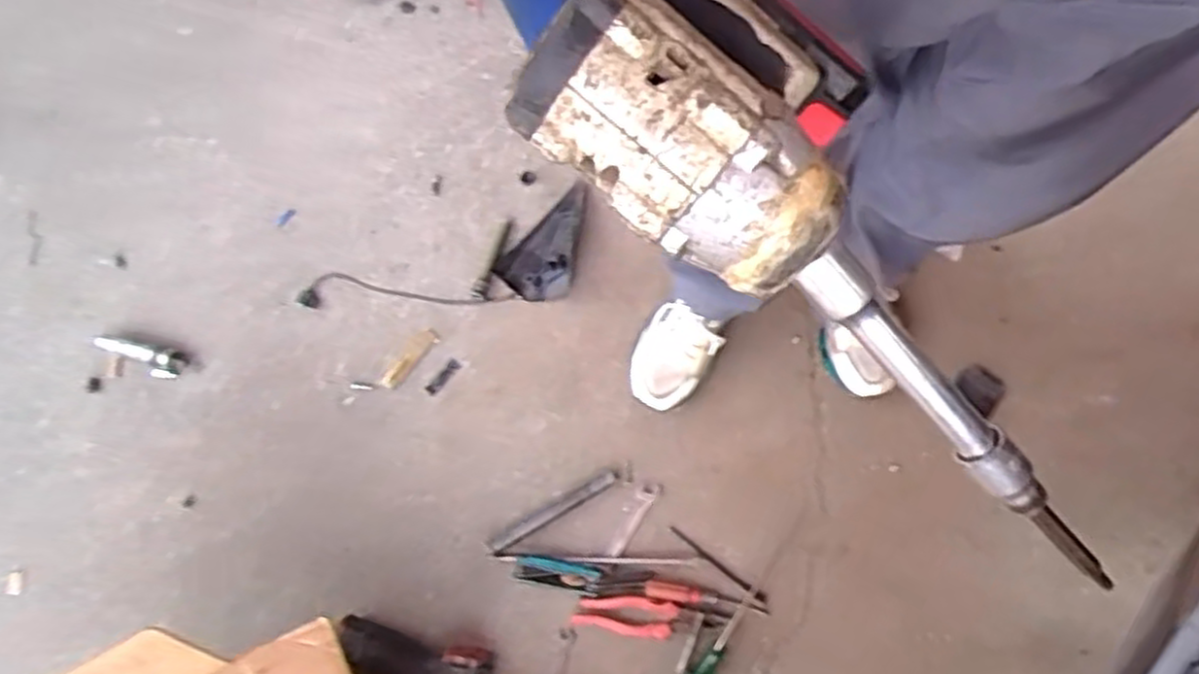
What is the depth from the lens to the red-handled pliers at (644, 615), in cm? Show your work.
Edges: (576, 607), (691, 627)
Physical size parallel to the image plane: about 13.9 cm
Size in pixels = sqrt((691 - 576)^2 + (627 - 607)^2) = 117 px
Focal length: about 770 px
Depth = focal length * physical size / size in pixels = 770 * 13.9 / 117 = 91.5 cm
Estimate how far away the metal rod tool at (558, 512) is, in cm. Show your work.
Edges: (486, 552), (618, 469)
Physical size parallel to the image plane: about 20.0 cm
Size in pixels = sqrt((618 - 486)^2 + (552 - 469)^2) = 156 px
Depth = focal length * physical size / size in pixels = 770 * 20.0 / 156 = 98.7 cm
